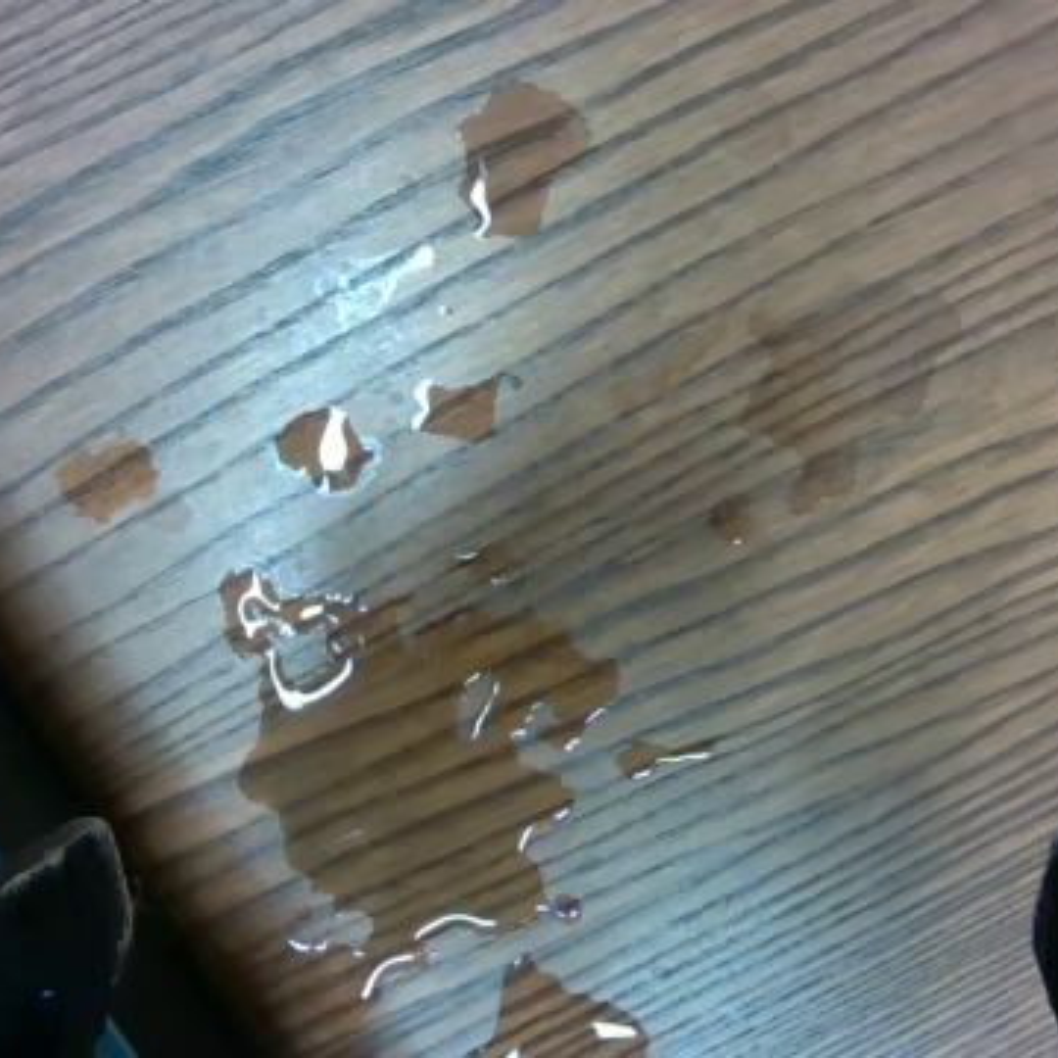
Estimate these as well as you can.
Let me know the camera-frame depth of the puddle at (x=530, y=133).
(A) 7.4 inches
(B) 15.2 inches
(A) 7.4 inches
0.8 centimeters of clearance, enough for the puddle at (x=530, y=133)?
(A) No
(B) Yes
(A) No
